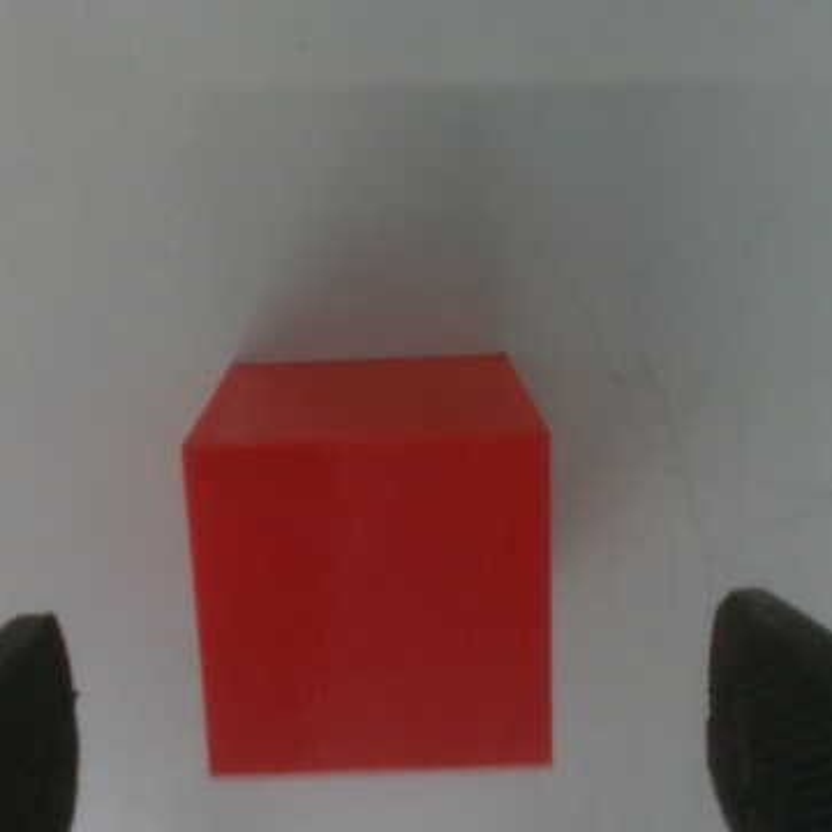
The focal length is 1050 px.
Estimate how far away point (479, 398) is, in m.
0.158
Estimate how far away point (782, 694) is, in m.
0.101
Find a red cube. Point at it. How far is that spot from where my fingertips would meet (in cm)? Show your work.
Where the fingertips would meet: at (401, 688), depth ≈ 11.9 cm
Red cube: at (368, 567), depth ≈ 14.4 cm
Forward = object depth − fingertip depth = 14.4 − 11.9 = 2.5 cm
Right of the fingertips ≈ -0.4 cm
Down from the fingertips ≈ -1.0 cm
Total distance = √(forward² + right² + down²) = √(2.5² + (-0.4)² + (-1.0)²) = 2.7 cm
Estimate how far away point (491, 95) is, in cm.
17.4
